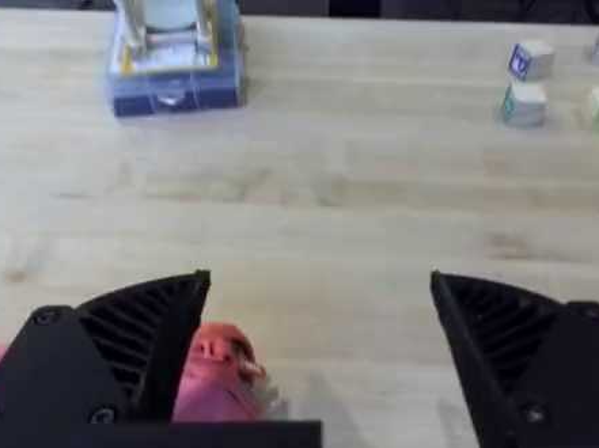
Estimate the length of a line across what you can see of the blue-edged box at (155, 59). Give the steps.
Actual span ≈ 13.1 cm
Opposite edges: (109, 64), (242, 52)
Span in pixels = √((242 − 109)² + (64 − 52)²) = 134 px
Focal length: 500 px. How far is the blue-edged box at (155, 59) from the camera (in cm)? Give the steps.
Depth = focal length × actual span ÷ span in pixels = 500 × 13.1 ÷ 134 = 48.9 cm
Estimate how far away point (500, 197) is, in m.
0.43
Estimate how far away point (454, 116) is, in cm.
49.8
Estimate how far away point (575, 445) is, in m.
0.10
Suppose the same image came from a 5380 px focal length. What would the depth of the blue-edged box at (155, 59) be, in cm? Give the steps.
Depth = focal length × actual span ÷ span in pixels = 5380 × 13.1 ÷ 134 = 526.0 cm
